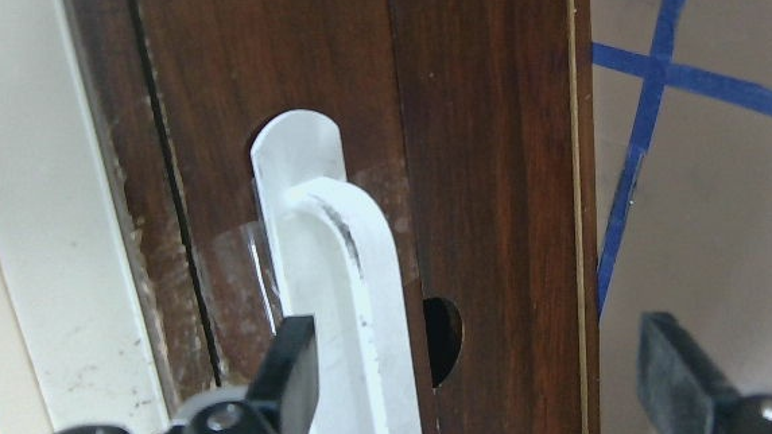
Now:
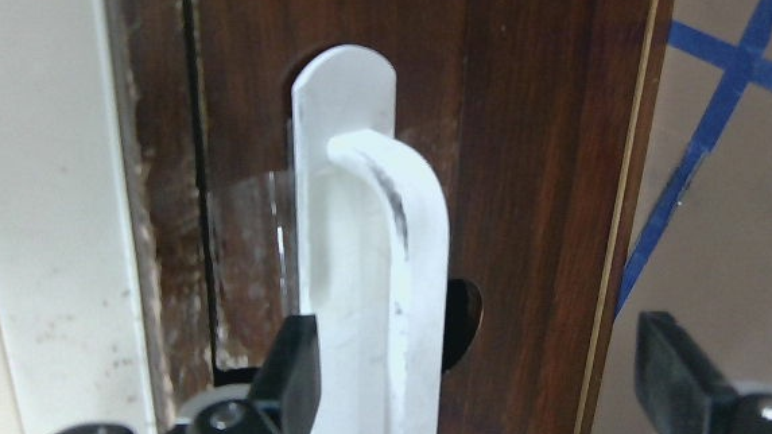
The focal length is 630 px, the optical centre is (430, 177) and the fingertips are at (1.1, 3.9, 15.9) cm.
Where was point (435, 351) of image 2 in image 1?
[404, 356]
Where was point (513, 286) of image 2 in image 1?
[489, 298]
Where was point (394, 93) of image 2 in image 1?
[339, 144]
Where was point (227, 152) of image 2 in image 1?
[204, 212]
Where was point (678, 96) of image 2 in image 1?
[608, 107]
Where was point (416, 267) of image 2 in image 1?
[372, 283]
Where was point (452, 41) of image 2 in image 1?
[385, 93]
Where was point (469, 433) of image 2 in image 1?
out of view
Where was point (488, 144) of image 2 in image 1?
[437, 176]
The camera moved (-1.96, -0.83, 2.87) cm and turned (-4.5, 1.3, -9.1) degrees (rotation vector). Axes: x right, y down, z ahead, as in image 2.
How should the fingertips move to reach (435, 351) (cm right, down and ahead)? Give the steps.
Match in image 1: (404, 356)
Lens distortion: small
Corrected for the turn = (404, 356) rotated by (4.5, -1.3, 9.1) degrees = (367, 297)
Disparity in x = 367 - 435 = -68 px
Pixels from centre = 367 - 430 = -63 px
Depth = (focal length · move right - pixels from centre · move ahead) / disparity = (630 · (-1.96) - (-63) · 2.87) / (-68) = (-1234.8 - (-180.81)) / (-68) = -1053.99 / (-68) = 15.5 cm
Right of the camera = (x - centre x) · depth / focal length = (435 - 430) · 15.5 / 630 = 0.1 cm
Down from the camera = (y - centre y) · depth / focal length = (351 - 177) · 15.5 / 630 = 4.3 cm
Offset = (right, down, depth) - fingertips = (0.1, 4.3, 15.5) - (1.1, 3.9, 15.9) = (-1.0, 0.4, -0.4) cm
Between the fingers? yes
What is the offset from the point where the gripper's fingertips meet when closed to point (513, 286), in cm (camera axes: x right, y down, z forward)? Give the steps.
Match in image 1: (489, 298)
Lens distortion: small
Corrected for the turn = (489, 298) rotated by (4.5, -1.3, 9.1) degrees = (458, 254)
Disparity in x = 458 - 513 = -55 px
Pixels from centre = 458 - 430 = 28 px
Depth = (focal length · move right - pixels from centre · move ahead) / disparity = (630 · (-1.96) - 28 · 2.87) / (-55) = (-1234.8 - 80.36) / (-55) = -1315.16 / (-55) = 23.9 cm
Right of the camera = (x - centre x) · depth / focal length = (513 - 430) · 23.9 / 630 = 3.1 cm
Down from the camera = (y - centre y) · depth / focal length = (286 - 177) · 23.9 / 630 = 4.1 cm
Offset = (right, down, depth) - fingertips = (3.1, 4.1, 23.9) - (1.1, 3.9, 15.9) = (2.0, 0.2, 8.0) cm
Between the fingers? no
